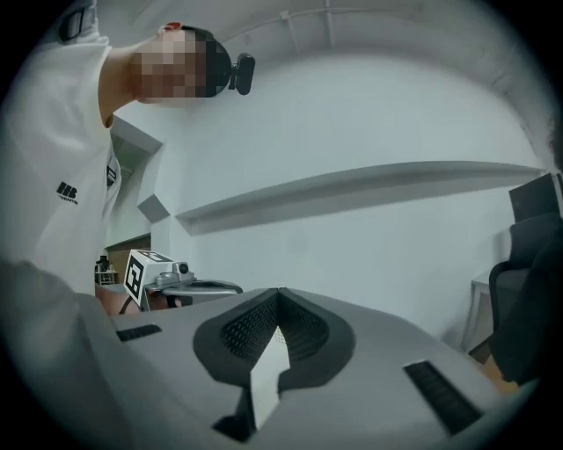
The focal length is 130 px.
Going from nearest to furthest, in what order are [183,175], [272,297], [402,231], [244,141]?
1. [272,297]
2. [402,231]
3. [244,141]
4. [183,175]

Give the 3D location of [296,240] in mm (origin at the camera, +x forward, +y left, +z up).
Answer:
(723, -70, -89)

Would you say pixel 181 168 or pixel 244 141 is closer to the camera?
pixel 244 141

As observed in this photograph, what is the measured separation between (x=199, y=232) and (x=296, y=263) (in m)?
0.759

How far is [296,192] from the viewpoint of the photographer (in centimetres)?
76.7

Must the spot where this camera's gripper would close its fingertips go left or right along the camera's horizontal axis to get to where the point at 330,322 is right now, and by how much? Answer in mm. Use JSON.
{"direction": "right", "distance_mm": 30}

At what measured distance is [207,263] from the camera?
855mm

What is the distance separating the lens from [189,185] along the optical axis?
86.6cm

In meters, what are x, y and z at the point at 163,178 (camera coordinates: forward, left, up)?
(0.857, 0.997, 0.377)

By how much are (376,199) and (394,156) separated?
257 mm

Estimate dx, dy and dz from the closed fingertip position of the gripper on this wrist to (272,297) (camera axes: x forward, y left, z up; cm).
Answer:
(-1.3, 0.1, -0.3)

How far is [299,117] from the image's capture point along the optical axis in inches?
29.18

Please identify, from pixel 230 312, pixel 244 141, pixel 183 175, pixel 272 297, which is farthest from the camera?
pixel 183 175

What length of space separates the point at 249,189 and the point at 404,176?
2.894 ft

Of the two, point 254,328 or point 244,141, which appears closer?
point 254,328

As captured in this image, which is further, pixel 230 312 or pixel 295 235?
pixel 295 235

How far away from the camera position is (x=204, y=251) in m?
0.877

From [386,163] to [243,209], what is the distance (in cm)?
86.6

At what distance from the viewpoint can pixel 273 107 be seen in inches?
32.39

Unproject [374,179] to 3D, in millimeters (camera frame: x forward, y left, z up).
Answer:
(646, -511, 250)

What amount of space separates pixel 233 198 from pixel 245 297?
0.745 m

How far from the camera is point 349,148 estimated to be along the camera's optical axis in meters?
0.615

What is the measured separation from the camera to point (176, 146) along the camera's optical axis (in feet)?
3.377

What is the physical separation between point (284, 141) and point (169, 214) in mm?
1016

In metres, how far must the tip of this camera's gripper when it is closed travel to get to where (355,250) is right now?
0.651

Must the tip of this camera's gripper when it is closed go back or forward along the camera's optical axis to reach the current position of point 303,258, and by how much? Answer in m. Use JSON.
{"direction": "forward", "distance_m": 0.588}

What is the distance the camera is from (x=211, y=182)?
2.652 feet
